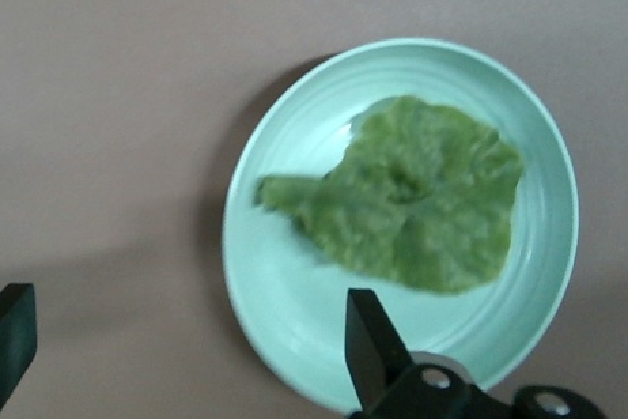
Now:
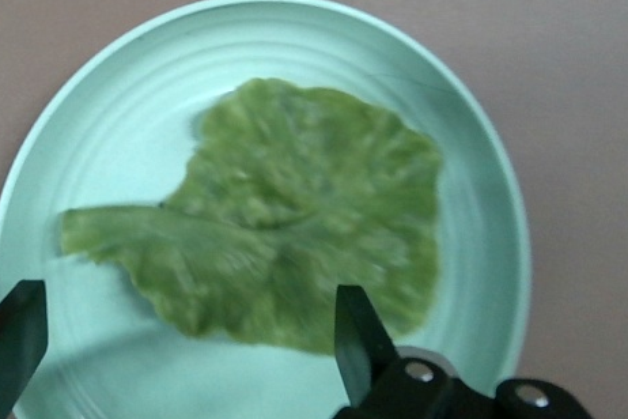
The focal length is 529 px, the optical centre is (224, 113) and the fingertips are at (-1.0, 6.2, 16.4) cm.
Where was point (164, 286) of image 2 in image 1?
[331, 233]
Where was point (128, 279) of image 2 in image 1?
[304, 226]
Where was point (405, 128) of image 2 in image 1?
[500, 140]
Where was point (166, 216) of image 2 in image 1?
[332, 187]
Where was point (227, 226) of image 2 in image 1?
[375, 198]
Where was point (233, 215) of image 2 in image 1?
[373, 190]
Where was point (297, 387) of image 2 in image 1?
[399, 311]
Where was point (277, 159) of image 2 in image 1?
[410, 154]
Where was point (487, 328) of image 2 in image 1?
[538, 286]
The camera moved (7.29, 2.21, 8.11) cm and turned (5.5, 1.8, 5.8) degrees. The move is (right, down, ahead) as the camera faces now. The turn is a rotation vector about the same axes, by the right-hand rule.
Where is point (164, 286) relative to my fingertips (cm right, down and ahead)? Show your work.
Same point in image 1: (331, 233)
Lens distortion: small
Corrected for the turn = (331, 233) rotated by (-5.5, -1.8, -5.8) degrees = (331, 276)
Disparity in x = 331 − 164 = 167 px
Pixels from centre = 331 − 224 = 107 px
Depth = (focal length × move right − pixels from centre × move ahead) ÷ disparity = (529 × 7.29 − 107 × 8.11) ÷ 167 = (3856.41 − 867.77) ÷ 167 = 2988.64 ÷ 167 = 17.9 cm
Right of the camera = (x − centre x) × depth ÷ focal length = (164 − 224) × 17.9 ÷ 529 = -2.0 cm
Down from the camera = (y − centre y) × depth ÷ focal length = (286 − 113) × 17.9 ÷ 529 = 5.9 cm
Offset = (right, down, depth) − fingertips = (-2.0, 5.9, 17.9) − (-1.0, 6.2, 16.4) = (-1.0, -0.3, 1.5) cm
Between the fingers? maybe
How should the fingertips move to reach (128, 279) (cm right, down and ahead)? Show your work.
Same point in image 1: (304, 226)
Lens distortion: small
Corrected for the turn = (304, 226) rotated by (-5.5, -1.8, -5.8) degrees = (303, 272)
Disparity in x = 303 − 128 = 175 px
Pixels from centre = 303 − 224 = 79 px
Depth = (focal length × move right − pixels from centre × move ahead) ÷ disparity = (529 × 7.29 − 79 × 8.11) ÷ 175 = (3856.41 − 640.69) ÷ 175 = 3215.72 ÷ 175 = 18.4 cm
Right of the camera = (x − centre x) × depth ÷ focal length = (128 − 224) × 18.4 ÷ 529 = -3.3 cm
Down from the camera = (y − centre y) × depth ÷ focal length = (279 − 113) × 18.4 ÷ 529 = 5.8 cm
Offset = (right, down, depth) − fingertips = (-3.3, 5.8, 18.4) − (-1.0, 6.2, 16.4) = (-2.3, -0.4, 2.0) cm
Between the fingers? no
